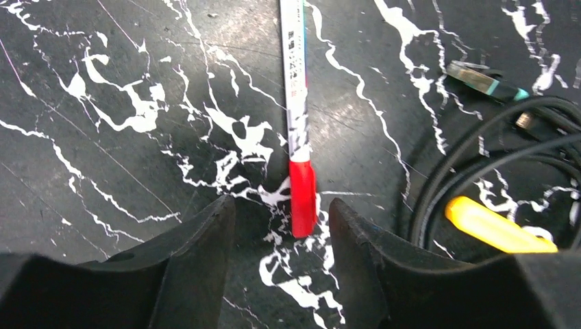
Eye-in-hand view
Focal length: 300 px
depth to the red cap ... 15.5 cm
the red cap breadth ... 1.3 cm
